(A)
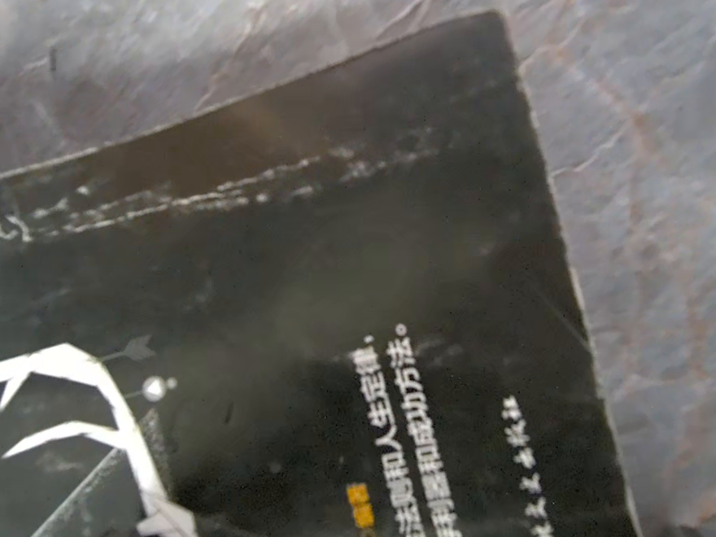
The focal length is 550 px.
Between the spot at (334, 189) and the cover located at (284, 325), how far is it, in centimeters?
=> 2.2 cm.
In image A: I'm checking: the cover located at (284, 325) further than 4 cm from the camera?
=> Yes.
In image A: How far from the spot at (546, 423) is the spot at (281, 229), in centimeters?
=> 4.9 cm.
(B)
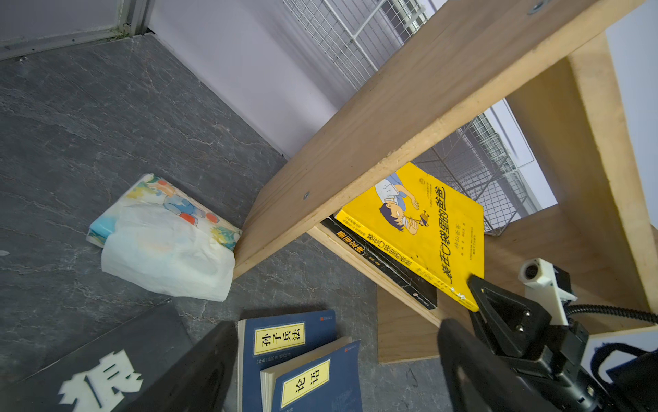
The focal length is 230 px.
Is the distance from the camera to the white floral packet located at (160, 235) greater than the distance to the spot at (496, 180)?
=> No.
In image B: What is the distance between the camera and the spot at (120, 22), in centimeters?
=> 43.9 cm.
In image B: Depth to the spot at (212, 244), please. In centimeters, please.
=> 30.5 cm.
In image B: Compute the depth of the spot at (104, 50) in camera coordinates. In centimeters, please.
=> 38.1 cm.
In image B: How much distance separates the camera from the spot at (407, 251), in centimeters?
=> 25.1 cm.
